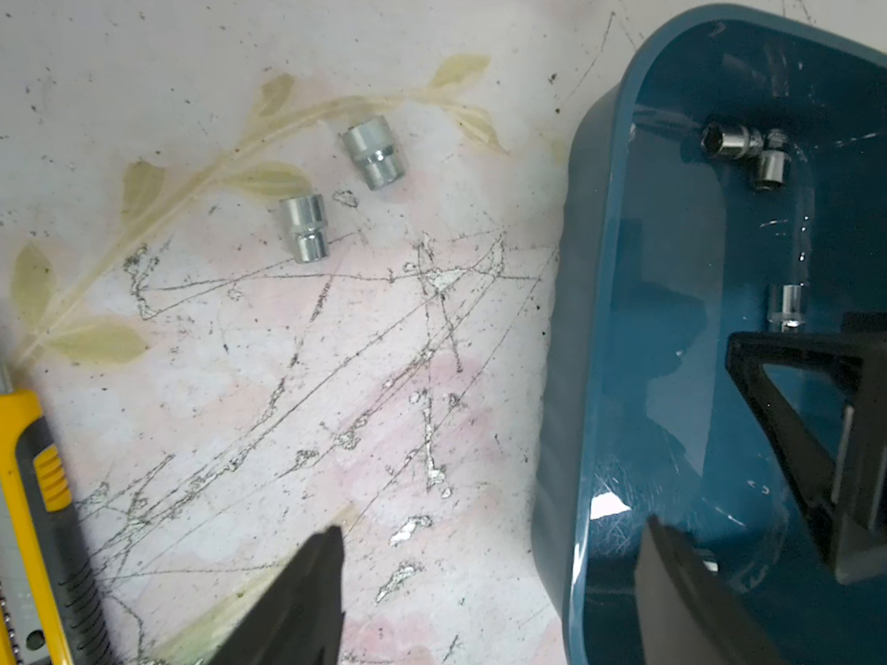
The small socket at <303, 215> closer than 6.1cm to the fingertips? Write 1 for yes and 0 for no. 0
